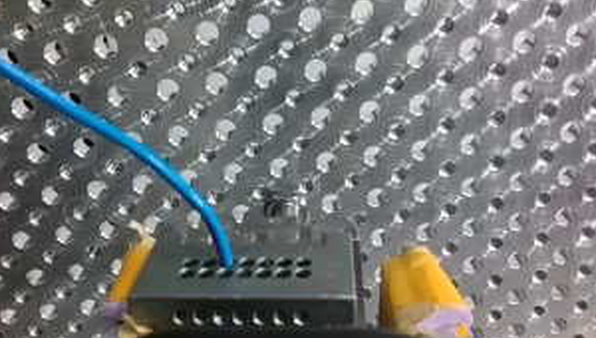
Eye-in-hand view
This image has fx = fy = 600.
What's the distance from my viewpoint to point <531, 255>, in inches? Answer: Looks like 11.0 inches.
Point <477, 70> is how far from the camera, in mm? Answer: Around 242 millimeters.
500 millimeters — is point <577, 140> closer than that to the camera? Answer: Yep
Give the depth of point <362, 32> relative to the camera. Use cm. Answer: Estimated at 23.4 centimeters.
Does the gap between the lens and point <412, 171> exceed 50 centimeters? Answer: Nope
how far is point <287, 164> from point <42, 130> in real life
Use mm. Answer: Around 103 millimeters.
